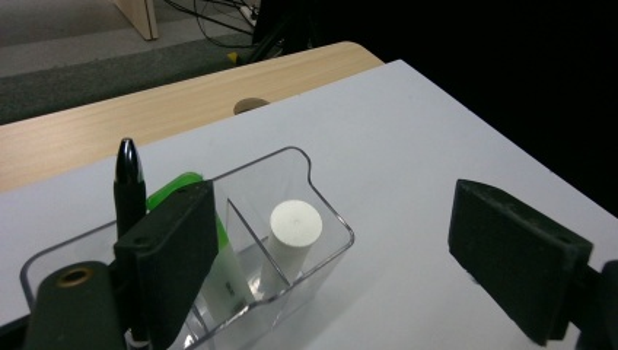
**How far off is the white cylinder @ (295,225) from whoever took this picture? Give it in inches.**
6.2 in

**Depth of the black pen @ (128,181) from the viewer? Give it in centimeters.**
11.8 cm

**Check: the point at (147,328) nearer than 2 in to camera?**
no

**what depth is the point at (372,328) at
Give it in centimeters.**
22.5 cm

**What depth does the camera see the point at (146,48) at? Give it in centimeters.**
146.5 cm

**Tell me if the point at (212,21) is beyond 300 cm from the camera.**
no

